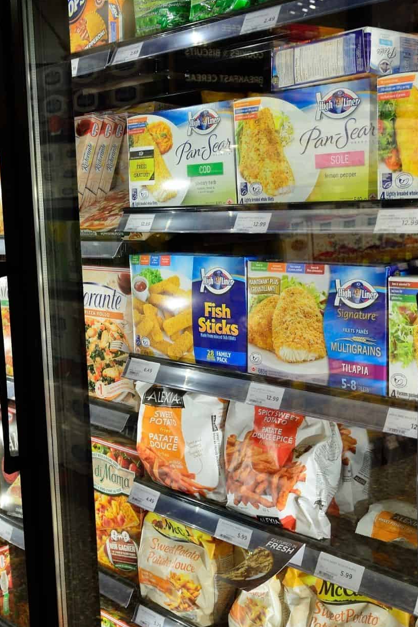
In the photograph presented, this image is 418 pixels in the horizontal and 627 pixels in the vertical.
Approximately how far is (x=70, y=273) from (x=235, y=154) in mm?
416

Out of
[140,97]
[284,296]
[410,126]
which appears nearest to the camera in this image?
[410,126]

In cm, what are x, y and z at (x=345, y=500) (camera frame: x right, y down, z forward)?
(27, 37, 145)

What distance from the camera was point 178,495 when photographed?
62.9 inches

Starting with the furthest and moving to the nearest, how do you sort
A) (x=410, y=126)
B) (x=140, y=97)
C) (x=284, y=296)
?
1. (x=140, y=97)
2. (x=284, y=296)
3. (x=410, y=126)

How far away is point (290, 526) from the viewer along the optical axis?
1417mm

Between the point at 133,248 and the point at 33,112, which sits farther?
the point at 133,248

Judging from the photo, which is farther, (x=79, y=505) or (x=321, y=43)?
(x=79, y=505)

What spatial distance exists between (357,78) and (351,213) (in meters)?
0.23

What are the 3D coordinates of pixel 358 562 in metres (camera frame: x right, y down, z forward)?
(0.26, 0.43, 1.25)

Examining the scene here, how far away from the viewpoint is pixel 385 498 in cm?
141

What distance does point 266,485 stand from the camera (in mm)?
1472

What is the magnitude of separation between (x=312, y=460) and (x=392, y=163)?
0.59 metres

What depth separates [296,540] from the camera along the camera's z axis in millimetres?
1376

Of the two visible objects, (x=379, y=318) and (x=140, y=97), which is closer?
(x=379, y=318)

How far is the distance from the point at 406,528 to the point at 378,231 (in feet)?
1.84

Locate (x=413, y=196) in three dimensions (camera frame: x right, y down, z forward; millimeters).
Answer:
(326, -187, 1161)

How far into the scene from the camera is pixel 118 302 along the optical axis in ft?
5.62

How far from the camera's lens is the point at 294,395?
4.27ft

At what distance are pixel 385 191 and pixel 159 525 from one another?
37.9 inches

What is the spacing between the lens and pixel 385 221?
3.68 ft

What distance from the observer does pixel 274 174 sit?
4.48 ft

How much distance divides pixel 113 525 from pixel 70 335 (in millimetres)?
580
